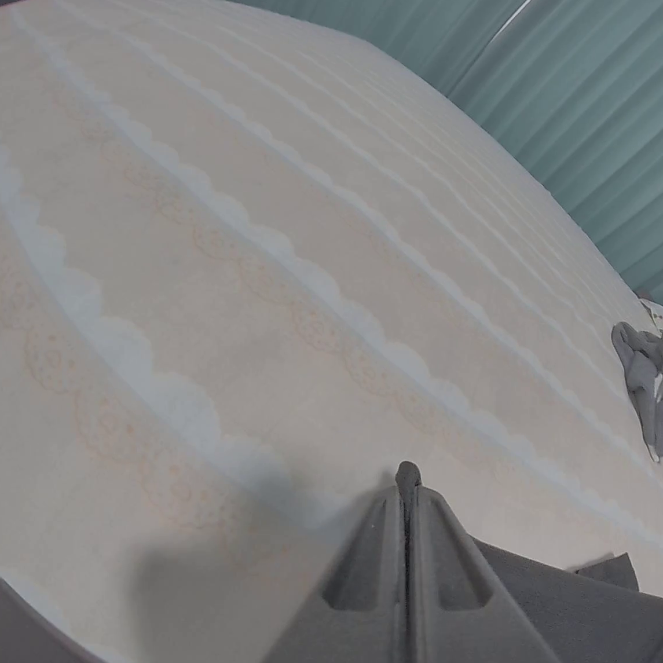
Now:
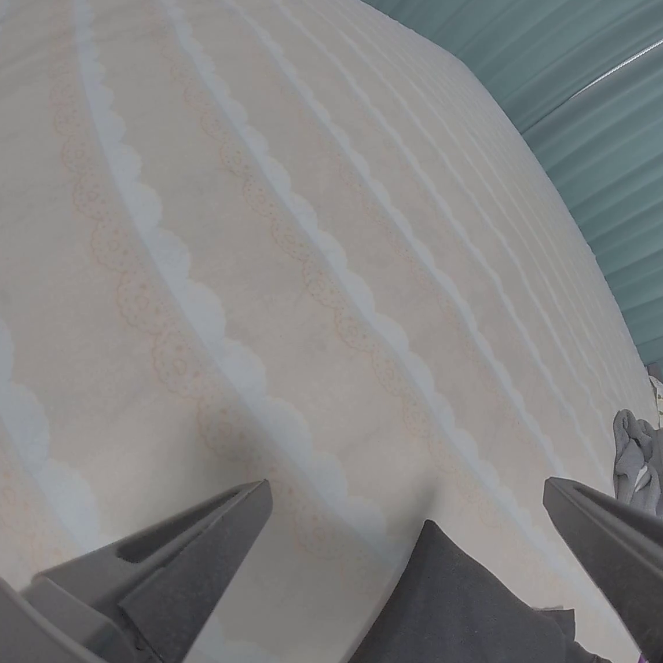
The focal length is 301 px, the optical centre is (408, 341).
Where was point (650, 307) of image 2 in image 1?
[622, 231]
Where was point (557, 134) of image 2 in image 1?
[482, 86]
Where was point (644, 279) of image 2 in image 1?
[608, 206]
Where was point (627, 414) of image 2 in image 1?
[624, 326]
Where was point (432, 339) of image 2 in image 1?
[333, 245]
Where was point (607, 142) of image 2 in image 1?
[534, 81]
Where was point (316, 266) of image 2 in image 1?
[171, 190]
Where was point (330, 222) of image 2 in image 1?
[192, 154]
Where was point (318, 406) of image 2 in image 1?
[164, 322]
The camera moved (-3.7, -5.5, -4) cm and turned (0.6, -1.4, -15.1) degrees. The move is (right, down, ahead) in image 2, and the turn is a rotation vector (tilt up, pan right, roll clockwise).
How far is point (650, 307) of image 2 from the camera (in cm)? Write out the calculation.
Match in image 1: (622, 231)
Lens distortion: too large to triangulate
Depth ≈ 123.1 cm
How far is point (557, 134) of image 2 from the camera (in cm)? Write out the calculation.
Match in image 1: (482, 86)
Lens distortion: too large to triangulate
Depth ≈ 110.3 cm
